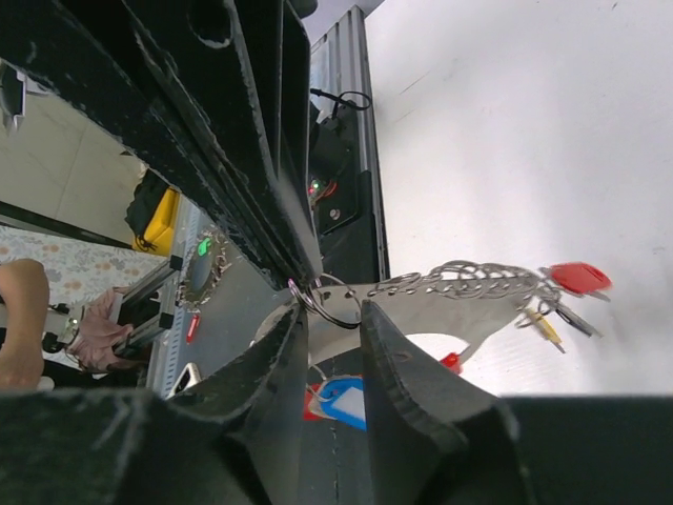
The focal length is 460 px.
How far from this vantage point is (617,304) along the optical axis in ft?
1.016

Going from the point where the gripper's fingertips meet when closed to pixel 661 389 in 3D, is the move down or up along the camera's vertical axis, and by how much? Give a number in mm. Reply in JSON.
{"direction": "down", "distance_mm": 66}

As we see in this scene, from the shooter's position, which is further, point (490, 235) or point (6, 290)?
point (6, 290)

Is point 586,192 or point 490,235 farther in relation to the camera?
point 490,235

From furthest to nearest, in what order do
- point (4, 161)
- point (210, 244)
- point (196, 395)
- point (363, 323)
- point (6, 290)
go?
point (4, 161)
point (6, 290)
point (210, 244)
point (363, 323)
point (196, 395)

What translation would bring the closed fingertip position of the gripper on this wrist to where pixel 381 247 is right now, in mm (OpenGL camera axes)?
(51, 24, -358)

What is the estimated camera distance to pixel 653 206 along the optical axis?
314 mm

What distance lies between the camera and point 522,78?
43.8 centimetres

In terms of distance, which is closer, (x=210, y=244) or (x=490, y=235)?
(x=490, y=235)

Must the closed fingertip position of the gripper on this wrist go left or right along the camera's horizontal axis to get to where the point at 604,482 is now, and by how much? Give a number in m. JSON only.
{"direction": "right", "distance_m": 0.018}

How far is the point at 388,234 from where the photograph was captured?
0.502m

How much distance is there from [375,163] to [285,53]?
0.434 metres

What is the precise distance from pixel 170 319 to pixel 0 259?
1.990 m

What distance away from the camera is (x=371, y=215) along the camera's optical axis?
531 mm

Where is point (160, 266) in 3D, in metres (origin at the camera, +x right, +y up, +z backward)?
(-0.366, -0.030, -0.942)

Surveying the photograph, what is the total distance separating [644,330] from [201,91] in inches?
12.36

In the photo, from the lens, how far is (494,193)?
41.7 cm

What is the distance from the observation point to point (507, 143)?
42.6 centimetres

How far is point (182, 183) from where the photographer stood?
0.373ft

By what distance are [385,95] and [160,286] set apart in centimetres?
63.3

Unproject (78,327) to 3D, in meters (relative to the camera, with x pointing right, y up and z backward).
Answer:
(-0.573, -0.167, -1.001)

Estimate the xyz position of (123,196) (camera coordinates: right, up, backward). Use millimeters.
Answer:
(-1299, 343, -2765)

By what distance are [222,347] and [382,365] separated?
0.637 m

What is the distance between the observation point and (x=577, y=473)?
0.029 meters

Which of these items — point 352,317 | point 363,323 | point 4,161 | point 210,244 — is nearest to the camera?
point 363,323

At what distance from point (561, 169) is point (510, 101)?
0.103 metres

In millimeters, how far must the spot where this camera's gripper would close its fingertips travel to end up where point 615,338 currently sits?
248
